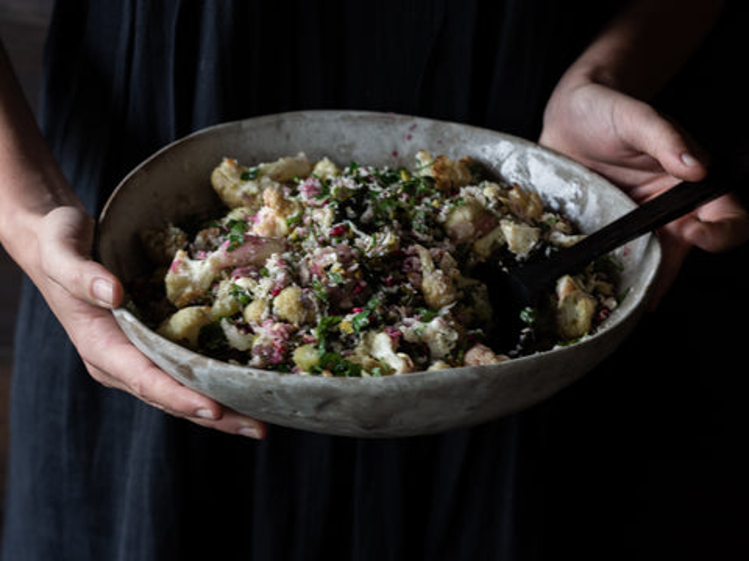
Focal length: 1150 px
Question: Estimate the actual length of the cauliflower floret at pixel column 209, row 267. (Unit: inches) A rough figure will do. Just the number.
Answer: 3

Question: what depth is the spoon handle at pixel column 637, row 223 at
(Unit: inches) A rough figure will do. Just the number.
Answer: 25

